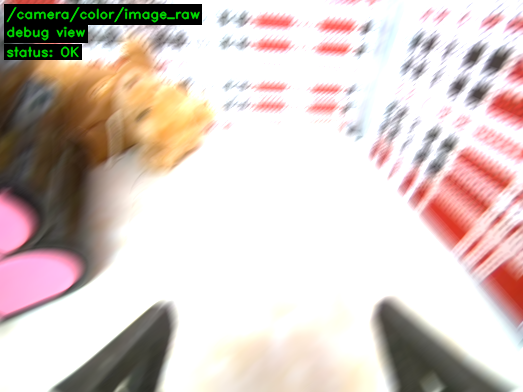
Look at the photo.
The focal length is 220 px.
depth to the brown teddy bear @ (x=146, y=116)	316 millimeters
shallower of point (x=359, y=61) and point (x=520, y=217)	point (x=520, y=217)
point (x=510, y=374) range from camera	168 millimeters
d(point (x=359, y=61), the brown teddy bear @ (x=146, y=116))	403 millimeters
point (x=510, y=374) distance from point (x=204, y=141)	467 millimeters
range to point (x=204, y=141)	432 millimeters
